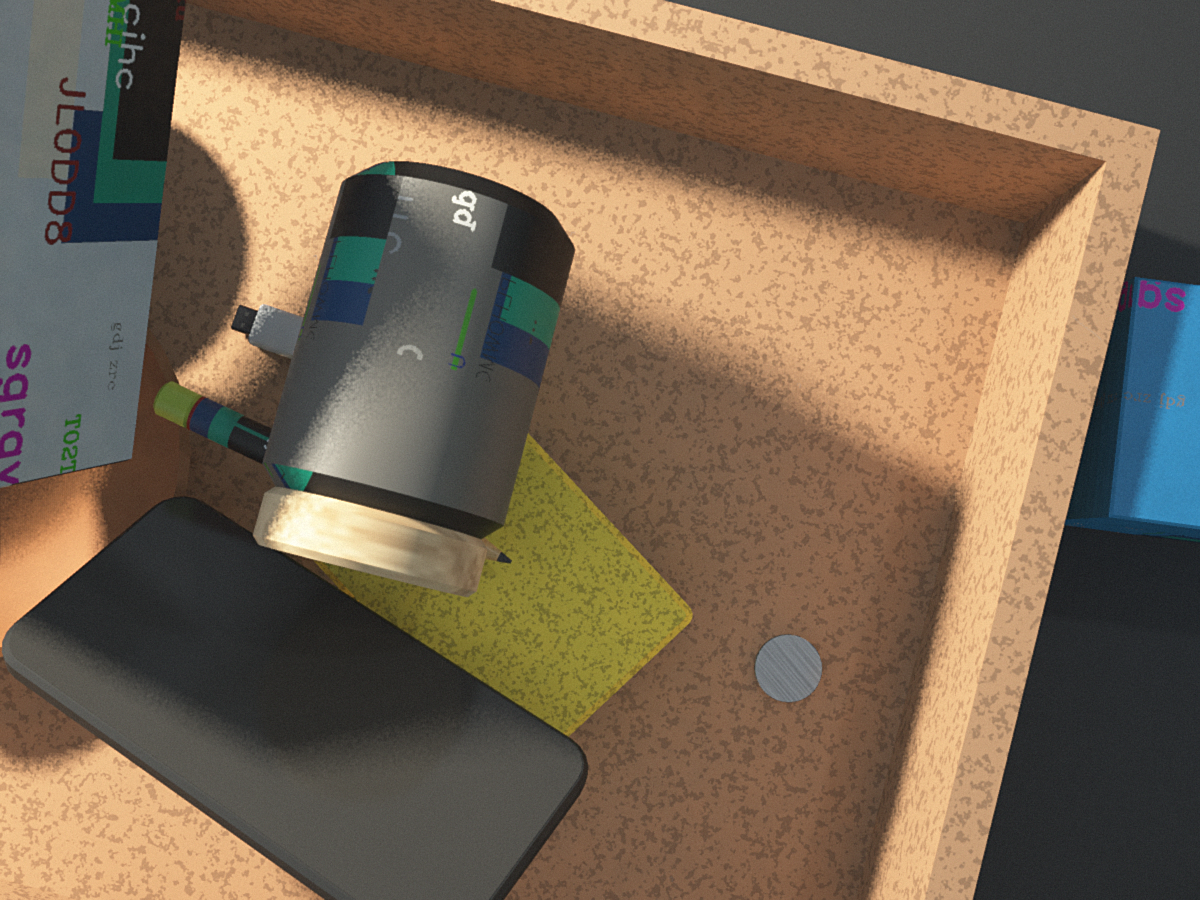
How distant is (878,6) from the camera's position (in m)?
0.453

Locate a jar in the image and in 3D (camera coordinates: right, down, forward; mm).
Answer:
(414, 375), at (-44, -18, 336)

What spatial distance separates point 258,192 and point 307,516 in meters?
0.150

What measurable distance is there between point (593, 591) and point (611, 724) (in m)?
0.052

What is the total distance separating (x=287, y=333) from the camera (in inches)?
17.12

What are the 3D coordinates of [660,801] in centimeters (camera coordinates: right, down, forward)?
(1.8, 10.7, 43.3)

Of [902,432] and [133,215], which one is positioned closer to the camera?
[133,215]

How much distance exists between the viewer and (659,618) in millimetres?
407

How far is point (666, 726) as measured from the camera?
43.5 cm

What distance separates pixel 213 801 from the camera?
1.153ft

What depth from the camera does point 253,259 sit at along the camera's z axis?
444 mm

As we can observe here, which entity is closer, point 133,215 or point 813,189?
point 133,215

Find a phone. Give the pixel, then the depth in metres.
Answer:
[296,714], 0.371 metres

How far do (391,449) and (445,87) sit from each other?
16.1 cm

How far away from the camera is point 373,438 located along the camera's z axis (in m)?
0.334

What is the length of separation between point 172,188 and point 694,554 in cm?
20.0

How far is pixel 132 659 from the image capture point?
1.226 feet

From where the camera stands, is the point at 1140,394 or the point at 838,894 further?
the point at 838,894

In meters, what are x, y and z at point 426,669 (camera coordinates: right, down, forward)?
(-0.047, 0.060, 0.386)
